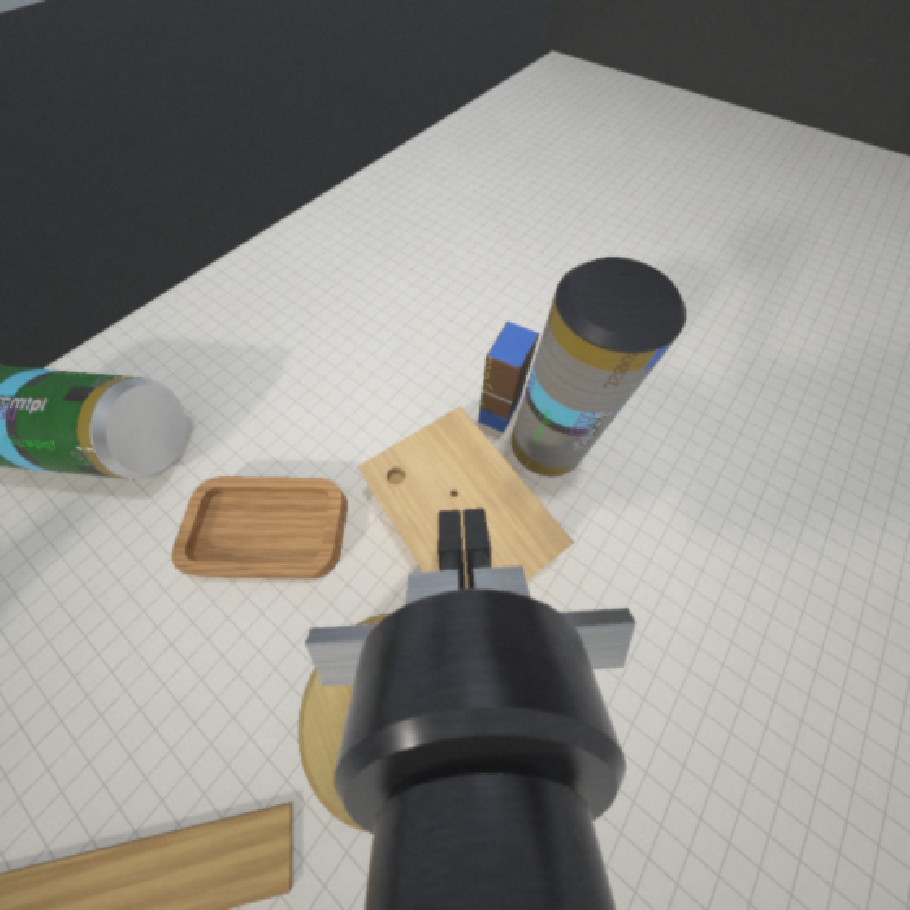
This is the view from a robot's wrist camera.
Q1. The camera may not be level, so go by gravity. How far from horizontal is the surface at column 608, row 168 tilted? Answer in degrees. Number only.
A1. 0

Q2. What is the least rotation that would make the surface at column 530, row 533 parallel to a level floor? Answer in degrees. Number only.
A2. 0

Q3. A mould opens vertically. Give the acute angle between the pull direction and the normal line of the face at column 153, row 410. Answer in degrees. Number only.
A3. 90

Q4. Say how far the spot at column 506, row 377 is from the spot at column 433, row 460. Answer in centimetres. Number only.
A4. 7

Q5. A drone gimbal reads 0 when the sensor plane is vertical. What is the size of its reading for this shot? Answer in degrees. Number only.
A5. 64

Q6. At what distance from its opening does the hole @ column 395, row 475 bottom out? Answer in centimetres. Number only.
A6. 1

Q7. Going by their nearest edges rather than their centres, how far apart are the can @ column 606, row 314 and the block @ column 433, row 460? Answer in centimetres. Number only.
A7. 2

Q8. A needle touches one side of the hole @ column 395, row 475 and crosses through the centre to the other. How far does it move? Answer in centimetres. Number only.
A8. 1

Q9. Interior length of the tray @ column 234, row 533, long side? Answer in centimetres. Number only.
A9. 8

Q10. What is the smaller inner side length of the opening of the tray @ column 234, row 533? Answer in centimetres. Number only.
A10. 5

